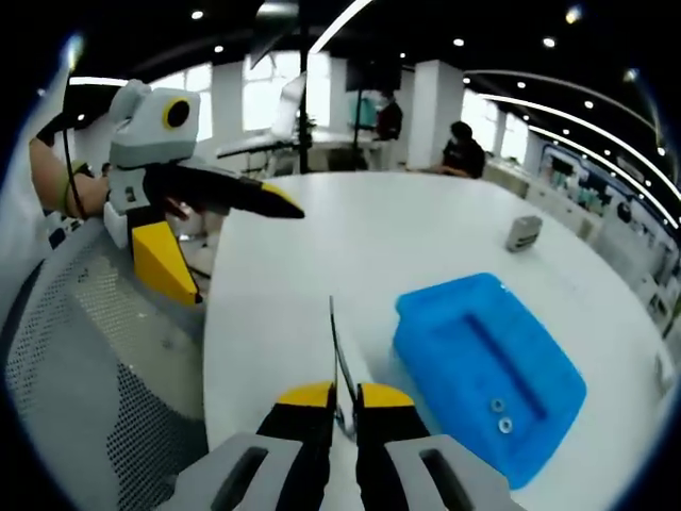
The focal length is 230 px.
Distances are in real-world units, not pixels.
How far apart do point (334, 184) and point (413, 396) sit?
0.55m

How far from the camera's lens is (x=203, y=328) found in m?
0.21

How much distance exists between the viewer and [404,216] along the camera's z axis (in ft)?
1.42

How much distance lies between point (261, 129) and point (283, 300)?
406.6 centimetres

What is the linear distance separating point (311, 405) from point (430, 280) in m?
0.24

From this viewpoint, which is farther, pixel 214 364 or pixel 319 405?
pixel 214 364

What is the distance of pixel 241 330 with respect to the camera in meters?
0.20

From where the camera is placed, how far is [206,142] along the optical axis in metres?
2.95

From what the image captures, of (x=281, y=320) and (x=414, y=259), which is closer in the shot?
(x=281, y=320)

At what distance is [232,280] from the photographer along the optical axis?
0.26m

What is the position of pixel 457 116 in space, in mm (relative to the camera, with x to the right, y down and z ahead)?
(1912, -2620, 2792)

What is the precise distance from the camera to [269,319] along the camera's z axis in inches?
8.44

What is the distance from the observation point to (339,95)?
3174 mm

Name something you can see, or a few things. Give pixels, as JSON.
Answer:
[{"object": "tweezers", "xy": [335, 343]}]

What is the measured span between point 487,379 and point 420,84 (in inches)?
170.24

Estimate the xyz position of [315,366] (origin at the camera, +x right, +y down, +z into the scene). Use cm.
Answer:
(-2.3, 7.9, 17.8)

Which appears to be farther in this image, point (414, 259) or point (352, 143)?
point (352, 143)

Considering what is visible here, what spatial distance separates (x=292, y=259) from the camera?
29.8 centimetres
